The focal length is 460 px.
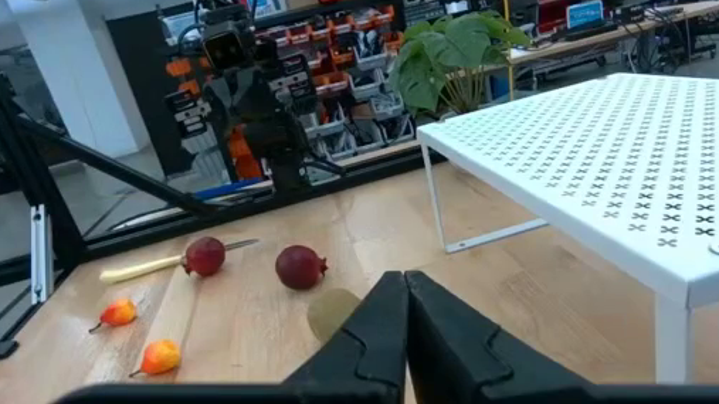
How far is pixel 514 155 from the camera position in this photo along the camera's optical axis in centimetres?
30.6

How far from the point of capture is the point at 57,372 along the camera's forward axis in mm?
440

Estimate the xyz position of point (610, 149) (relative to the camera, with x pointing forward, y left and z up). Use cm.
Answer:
(27.7, -15.2, 3.2)

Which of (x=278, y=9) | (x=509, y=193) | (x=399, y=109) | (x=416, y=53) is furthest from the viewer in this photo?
(x=399, y=109)

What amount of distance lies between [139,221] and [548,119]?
686mm

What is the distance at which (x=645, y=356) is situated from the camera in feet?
0.98

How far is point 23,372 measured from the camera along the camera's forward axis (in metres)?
0.45

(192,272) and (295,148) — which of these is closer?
(192,272)

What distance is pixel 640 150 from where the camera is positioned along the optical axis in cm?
26.3

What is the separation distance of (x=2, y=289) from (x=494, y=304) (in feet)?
2.55

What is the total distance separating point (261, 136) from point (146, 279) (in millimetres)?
261

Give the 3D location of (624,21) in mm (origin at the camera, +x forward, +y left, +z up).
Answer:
(2543, -1470, 998)

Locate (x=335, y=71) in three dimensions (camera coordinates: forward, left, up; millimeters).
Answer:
(2306, 122, 654)

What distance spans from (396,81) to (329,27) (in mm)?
1717

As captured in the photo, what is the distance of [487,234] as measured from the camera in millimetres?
503

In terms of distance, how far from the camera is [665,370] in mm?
180

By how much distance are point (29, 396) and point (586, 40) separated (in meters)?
2.69

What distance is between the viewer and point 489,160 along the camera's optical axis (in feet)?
1.01

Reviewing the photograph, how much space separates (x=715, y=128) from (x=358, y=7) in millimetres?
2187

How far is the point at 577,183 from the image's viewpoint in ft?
0.79

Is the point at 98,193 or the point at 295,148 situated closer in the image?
the point at 295,148

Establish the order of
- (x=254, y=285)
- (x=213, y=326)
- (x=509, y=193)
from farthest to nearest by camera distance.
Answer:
(x=254, y=285) → (x=213, y=326) → (x=509, y=193)

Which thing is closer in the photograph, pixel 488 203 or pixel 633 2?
pixel 488 203
